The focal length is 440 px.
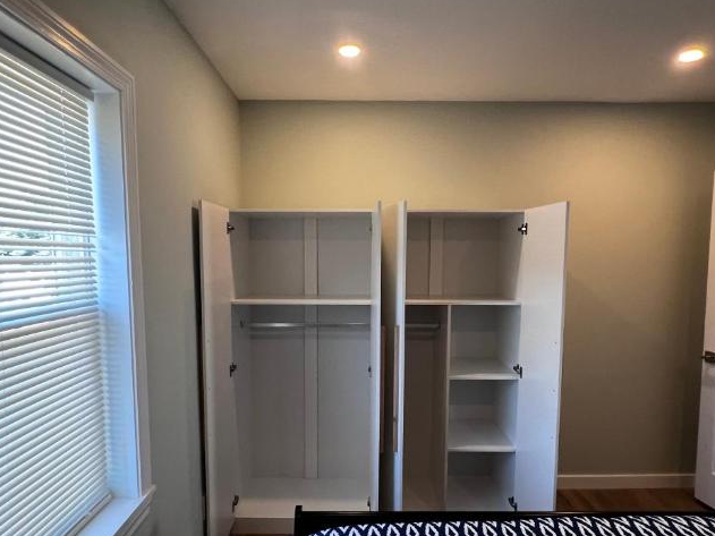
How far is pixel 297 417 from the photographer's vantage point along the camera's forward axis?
109 inches

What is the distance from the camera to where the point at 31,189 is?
1.17m

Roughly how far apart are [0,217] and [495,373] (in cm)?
232

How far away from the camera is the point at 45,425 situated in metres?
1.15

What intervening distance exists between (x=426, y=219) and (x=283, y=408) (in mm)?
1538

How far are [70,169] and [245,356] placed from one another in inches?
62.4

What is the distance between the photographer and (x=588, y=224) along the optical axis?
9.38 feet

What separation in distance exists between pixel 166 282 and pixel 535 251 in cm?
182

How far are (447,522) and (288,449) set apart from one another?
5.19 ft

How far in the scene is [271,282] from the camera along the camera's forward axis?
110 inches

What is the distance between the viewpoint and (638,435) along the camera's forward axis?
9.41ft

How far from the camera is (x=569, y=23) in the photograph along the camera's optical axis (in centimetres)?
190

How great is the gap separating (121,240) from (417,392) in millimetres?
1993

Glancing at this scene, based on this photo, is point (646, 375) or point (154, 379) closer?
point (154, 379)

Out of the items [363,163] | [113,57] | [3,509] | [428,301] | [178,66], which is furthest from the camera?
[363,163]

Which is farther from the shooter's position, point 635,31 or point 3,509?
point 635,31

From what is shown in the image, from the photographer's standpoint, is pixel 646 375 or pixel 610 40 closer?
pixel 610 40

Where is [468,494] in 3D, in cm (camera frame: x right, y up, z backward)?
(67, -139, -256)

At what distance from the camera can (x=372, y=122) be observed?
2850mm

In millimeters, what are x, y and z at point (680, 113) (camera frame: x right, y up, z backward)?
(2057, 964, -2857)

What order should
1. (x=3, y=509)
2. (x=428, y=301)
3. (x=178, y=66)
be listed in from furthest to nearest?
1. (x=428, y=301)
2. (x=178, y=66)
3. (x=3, y=509)

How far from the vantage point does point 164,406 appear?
1.68 metres

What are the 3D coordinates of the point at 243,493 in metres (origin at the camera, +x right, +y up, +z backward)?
(-0.70, -1.39, -2.56)
